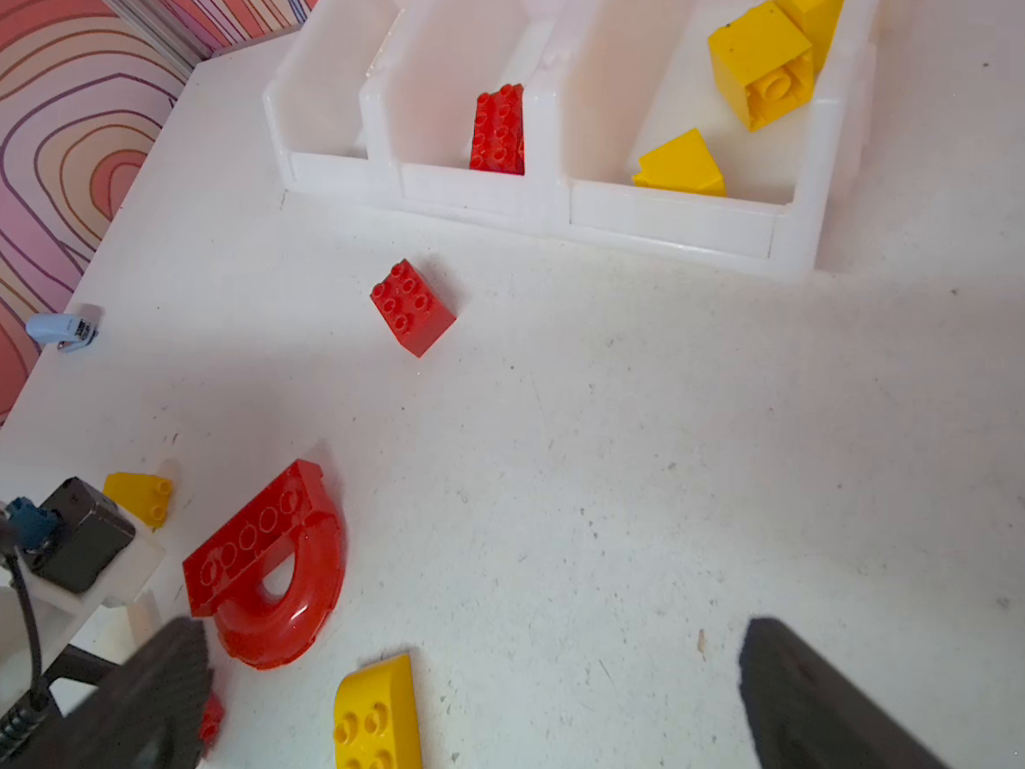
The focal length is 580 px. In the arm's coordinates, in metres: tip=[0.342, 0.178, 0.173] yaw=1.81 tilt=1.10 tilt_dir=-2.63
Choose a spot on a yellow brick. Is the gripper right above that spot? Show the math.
Yellow brick: pixel (760, 50)
Where the gripper would land: (680, 691)
Gap right in the picture ≈ 0.090 m
Gap up in the picture ≈ 0.239 m
Picture right, in the arm's axes = (cos(yaw), sin(yaw)) = (cos(1.81), sin(1.81)) = (-0.237, 0.972)
Picture up, in the arm's axes = (-sin(yaw), cos(yaw)) = (-0.972, -0.237)
Move = gap right × picture right + gap up × picture up = 0.090 × (-0.237, 0.972) + 0.239 × (-0.972, -0.237) = (-0.254, 0.031) m
Goal = tip + move = (0.342, 0.178) + (-0.254, 0.031) = (0.088, 0.209) m
Distance to move = √((-0.254)² + 0.031²) = 0.256 m
Lined up (within 0.02 m)? 0.256 ≥ 0.02, so no
